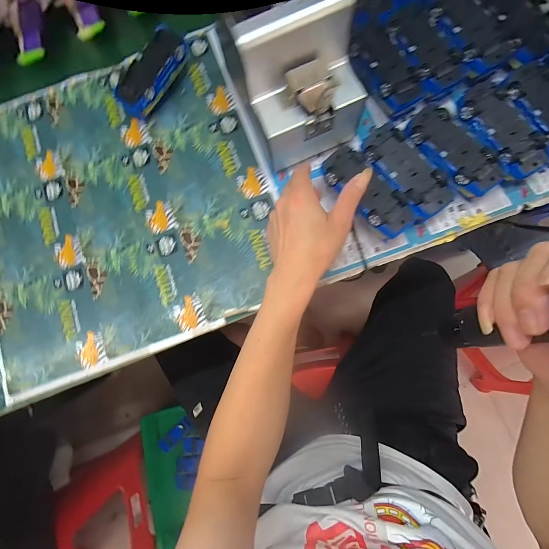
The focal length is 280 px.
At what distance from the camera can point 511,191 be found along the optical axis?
0.367 metres

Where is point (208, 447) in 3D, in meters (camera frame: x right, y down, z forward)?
(-0.072, 0.188, 0.303)

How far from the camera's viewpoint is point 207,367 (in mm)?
580

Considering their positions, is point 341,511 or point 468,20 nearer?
point 341,511

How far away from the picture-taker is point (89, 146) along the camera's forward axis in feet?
1.386

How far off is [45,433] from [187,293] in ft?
2.338

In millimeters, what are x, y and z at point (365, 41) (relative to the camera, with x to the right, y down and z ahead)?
(123, -314, 373)

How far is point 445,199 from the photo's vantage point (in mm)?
335

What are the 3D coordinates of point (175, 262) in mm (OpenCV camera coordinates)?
(-138, -16, 387)

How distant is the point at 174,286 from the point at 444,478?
471 millimetres

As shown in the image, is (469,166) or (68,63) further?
(68,63)

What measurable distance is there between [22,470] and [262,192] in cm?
87.8

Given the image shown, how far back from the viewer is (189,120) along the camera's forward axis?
42.0cm

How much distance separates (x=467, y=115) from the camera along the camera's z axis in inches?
13.88

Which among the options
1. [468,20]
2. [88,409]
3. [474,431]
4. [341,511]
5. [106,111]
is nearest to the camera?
[341,511]

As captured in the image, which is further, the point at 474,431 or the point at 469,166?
the point at 474,431

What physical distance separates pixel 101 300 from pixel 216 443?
0.245 metres

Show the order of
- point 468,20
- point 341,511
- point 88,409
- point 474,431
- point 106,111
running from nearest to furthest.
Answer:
1. point 341,511
2. point 468,20
3. point 106,111
4. point 474,431
5. point 88,409

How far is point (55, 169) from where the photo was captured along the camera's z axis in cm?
42.2

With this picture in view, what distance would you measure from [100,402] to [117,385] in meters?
0.075

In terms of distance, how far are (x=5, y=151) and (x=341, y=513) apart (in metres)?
0.692

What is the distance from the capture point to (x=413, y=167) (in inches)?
13.42

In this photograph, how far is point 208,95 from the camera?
1.399 feet
